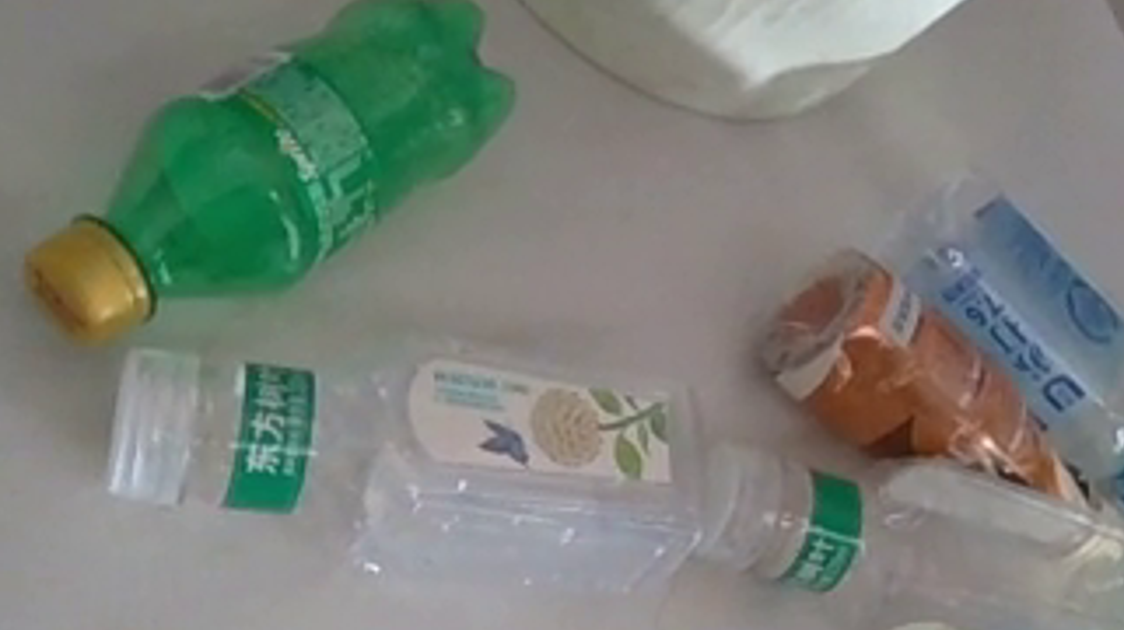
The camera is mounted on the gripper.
Quick check: is the small green bottle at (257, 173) less than 3 inches wide?
A) Yes
B) No
=> A
So if the small green bottle at (257, 173) were to go to where the green label at (278, 393) is, what's that move in the camera's left/right, up/down and forward/back?
A) 0.3 inches right, 2.3 inches up, 0.3 inches back
B) 0.3 inches right, 2.3 inches down, 0.3 inches back
=> B
